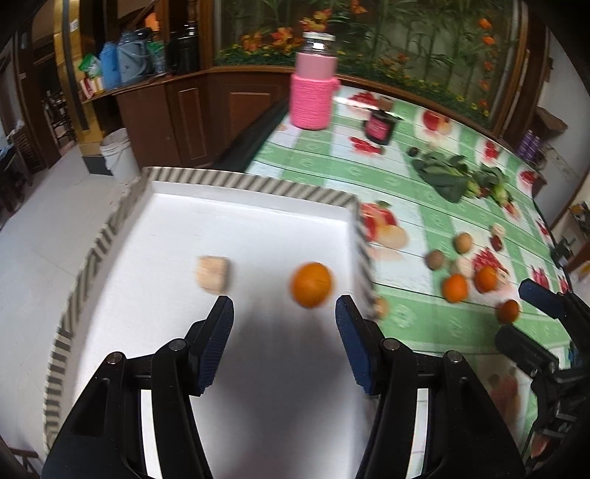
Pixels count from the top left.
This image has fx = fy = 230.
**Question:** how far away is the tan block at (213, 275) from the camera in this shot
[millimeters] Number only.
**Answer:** 157

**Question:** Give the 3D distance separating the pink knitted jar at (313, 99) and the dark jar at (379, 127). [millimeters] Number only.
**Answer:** 129

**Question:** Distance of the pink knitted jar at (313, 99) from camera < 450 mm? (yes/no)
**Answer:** yes

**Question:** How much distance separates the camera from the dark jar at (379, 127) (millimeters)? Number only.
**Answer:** 349

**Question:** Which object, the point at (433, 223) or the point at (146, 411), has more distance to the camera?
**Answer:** point at (433, 223)

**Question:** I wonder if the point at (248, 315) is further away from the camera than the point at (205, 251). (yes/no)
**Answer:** no

